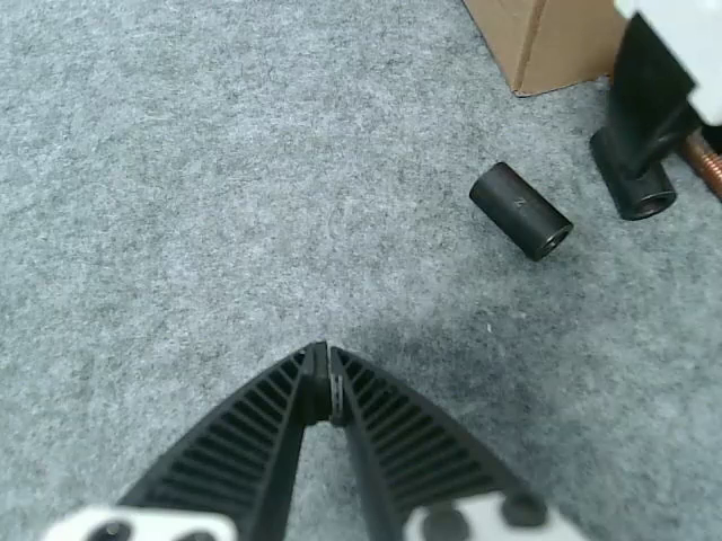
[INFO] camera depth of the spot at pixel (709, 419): 15.8 centimeters.
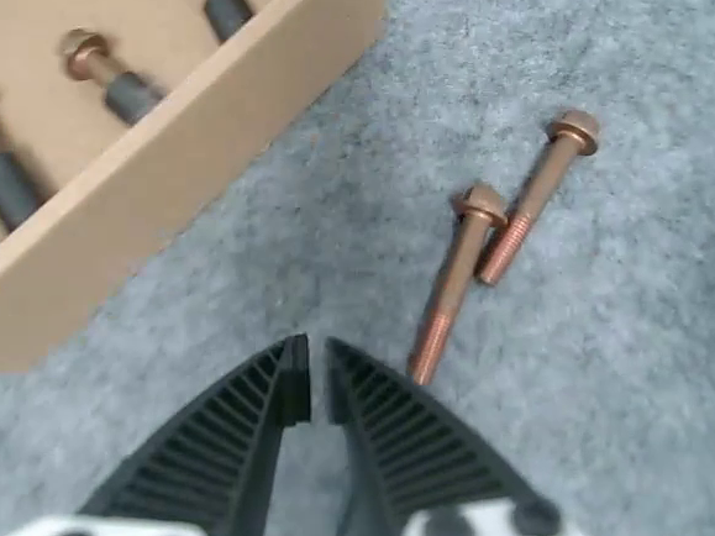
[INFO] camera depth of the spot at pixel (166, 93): 22.1 centimeters.
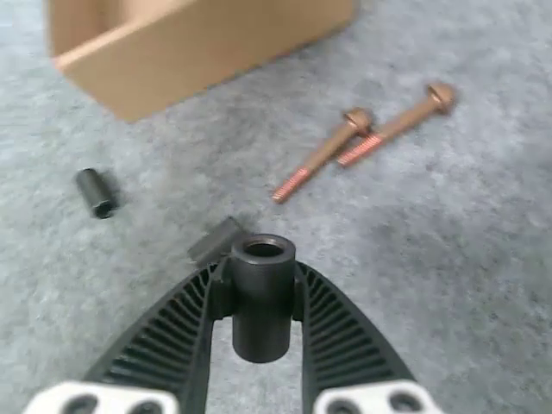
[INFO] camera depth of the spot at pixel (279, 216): 23.7 centimeters.
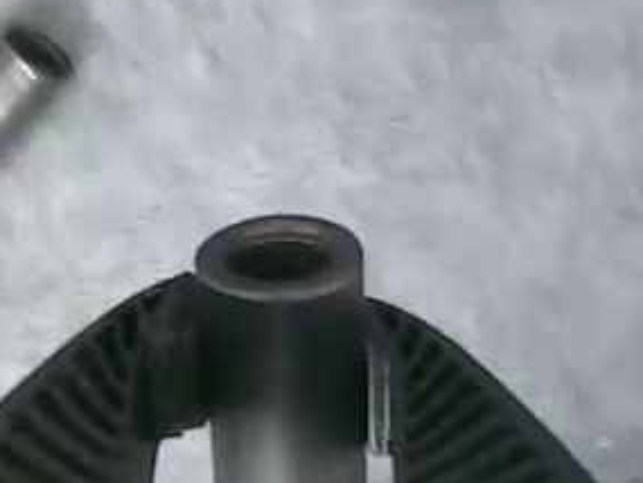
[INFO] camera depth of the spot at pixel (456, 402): 11.0 centimeters.
